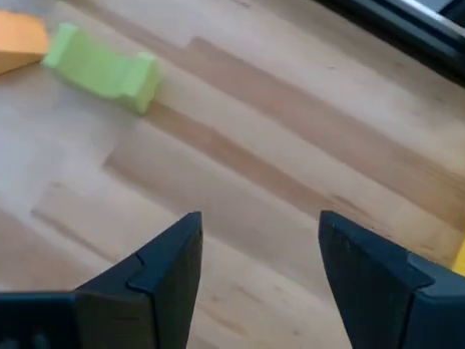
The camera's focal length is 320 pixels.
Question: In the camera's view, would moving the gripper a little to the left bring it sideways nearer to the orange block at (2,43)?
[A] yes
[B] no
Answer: [A]

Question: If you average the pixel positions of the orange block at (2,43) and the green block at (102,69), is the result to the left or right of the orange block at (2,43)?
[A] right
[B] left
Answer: [A]

